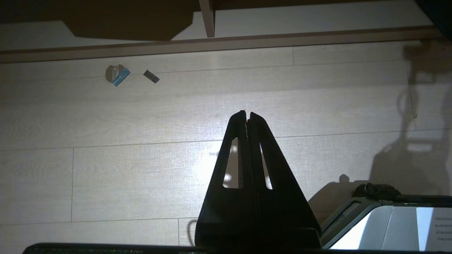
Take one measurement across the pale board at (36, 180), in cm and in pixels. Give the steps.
True size ≈ 19.4 cm
Endpoints: (36, 150), (36, 222)
Size in the image = 222 − 150 = 72 px
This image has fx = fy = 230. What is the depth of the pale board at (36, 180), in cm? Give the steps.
Distance = focal length × true size ÷ size in the image = 230 × 19.4 ÷ 72 = 62.0 cm
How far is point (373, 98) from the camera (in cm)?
62.2
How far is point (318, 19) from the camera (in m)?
0.570
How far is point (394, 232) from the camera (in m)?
0.347
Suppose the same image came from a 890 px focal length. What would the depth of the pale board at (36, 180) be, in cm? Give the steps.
Distance = focal length × true size ÷ size in the image = 890 × 19.4 ÷ 72 = 239.8 cm
